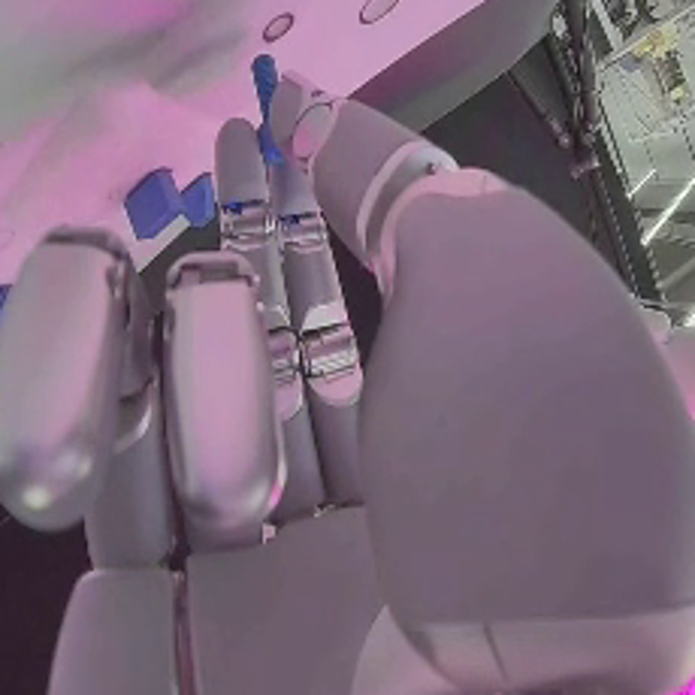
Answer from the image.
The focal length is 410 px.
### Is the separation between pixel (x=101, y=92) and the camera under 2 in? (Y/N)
N

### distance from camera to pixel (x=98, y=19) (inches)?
Estimated at 3.0 in.

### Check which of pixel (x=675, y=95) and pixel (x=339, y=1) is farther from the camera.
Pixel (x=675, y=95).

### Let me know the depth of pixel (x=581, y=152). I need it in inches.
Close to 23.1 in.

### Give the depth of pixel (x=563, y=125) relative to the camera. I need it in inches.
23.5 in, roughly.

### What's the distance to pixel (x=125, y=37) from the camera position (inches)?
The camera is 3.4 in from pixel (x=125, y=37).

